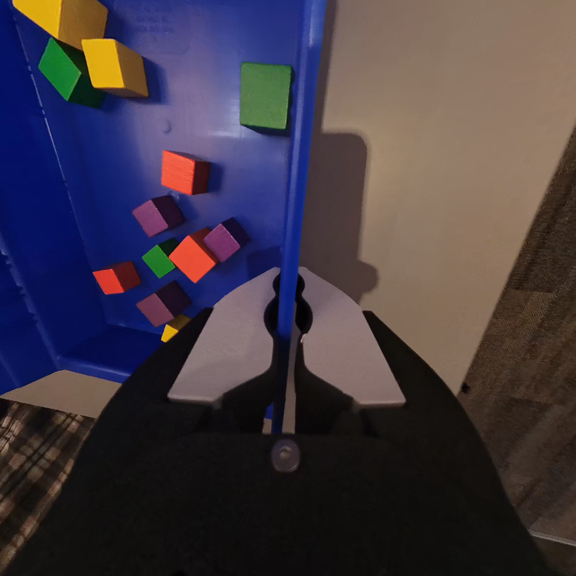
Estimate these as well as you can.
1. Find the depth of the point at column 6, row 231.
6in
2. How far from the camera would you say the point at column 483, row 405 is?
43in
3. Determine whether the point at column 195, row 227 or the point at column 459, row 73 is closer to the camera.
the point at column 459, row 73
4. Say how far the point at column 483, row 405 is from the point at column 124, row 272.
57in
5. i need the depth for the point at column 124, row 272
8in
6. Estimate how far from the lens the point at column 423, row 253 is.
6in
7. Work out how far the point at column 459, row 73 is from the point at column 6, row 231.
11in
